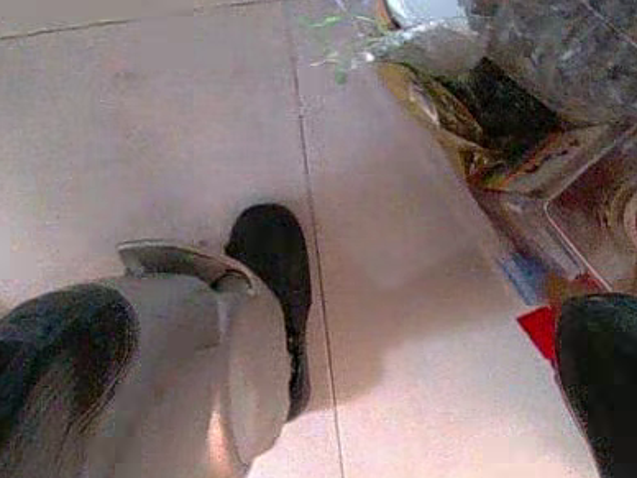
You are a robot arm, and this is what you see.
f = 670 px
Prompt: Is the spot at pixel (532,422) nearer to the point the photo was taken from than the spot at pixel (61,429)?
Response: nope

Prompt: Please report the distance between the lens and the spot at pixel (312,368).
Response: 63.7 centimetres, roughly.

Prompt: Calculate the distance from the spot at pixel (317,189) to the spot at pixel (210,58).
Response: Looks like 15.9 centimetres.

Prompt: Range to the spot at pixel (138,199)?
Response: I'd say 63.1 centimetres.

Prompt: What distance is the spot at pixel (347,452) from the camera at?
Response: Close to 64.7 centimetres.

